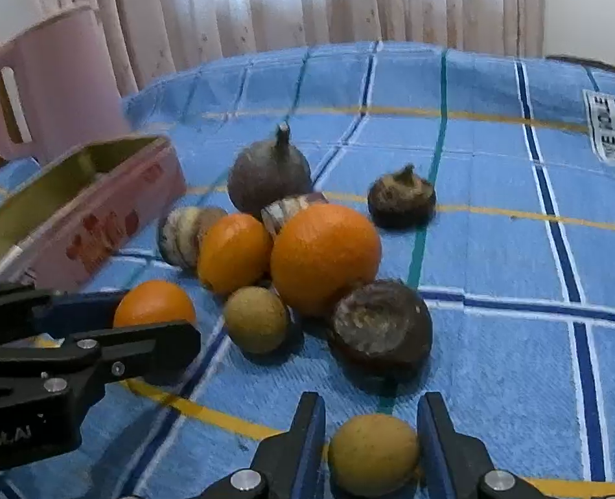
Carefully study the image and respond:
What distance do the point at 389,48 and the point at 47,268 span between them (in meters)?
0.371

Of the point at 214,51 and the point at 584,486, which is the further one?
the point at 214,51

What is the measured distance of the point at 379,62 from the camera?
0.378m

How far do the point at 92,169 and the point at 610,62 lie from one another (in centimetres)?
251.3

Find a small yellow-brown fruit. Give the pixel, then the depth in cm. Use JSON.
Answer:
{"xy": [373, 455], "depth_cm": 9.4}

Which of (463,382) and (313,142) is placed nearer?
(463,382)

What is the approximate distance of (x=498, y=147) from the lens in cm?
28.1

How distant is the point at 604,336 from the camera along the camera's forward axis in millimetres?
125

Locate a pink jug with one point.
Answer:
(46, 83)

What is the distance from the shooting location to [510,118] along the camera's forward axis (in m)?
0.313

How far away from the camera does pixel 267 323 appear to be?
0.148 meters

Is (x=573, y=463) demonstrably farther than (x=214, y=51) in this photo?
No

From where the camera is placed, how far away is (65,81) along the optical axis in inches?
15.81

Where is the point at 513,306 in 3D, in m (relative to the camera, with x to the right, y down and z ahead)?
(0.086, 0.023, 0.150)

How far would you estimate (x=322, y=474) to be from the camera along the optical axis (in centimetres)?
11.1

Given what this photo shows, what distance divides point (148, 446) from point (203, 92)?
1.438 ft

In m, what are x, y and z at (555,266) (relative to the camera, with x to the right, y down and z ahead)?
(0.118, 0.006, 0.164)

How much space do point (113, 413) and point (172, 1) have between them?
1166 millimetres

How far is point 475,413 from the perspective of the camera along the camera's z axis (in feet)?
0.385
